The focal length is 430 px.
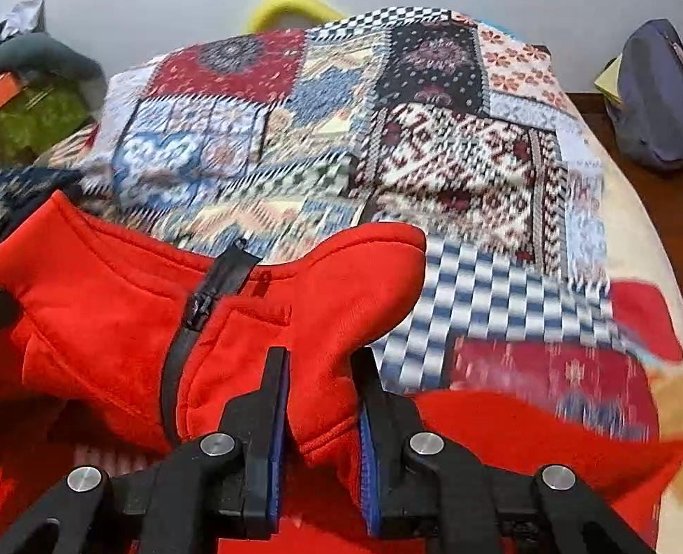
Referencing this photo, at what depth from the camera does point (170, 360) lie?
14.0 centimetres

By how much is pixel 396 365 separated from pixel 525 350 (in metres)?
0.097

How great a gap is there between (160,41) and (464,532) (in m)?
1.726

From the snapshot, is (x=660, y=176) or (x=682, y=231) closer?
(x=682, y=231)

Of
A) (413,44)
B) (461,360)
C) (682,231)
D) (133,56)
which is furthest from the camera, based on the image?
(133,56)

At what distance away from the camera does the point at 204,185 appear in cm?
57.1

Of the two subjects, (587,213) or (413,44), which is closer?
(587,213)

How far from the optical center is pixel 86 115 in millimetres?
1564

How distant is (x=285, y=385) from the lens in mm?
103

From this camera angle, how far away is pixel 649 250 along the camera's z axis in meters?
0.381

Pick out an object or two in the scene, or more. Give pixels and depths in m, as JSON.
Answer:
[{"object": "dark bag", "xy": [658, 102], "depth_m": 0.940}]

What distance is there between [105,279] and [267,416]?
0.120 metres

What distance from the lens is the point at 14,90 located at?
1119mm

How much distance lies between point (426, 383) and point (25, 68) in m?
1.737

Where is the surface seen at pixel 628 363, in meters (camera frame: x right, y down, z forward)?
(0.215, 0.067, 0.267)

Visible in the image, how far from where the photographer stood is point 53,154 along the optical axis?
101.1 cm

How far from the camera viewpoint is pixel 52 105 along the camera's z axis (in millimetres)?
1358

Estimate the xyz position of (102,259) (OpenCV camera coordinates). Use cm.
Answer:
(-10.6, -0.7, 17.0)
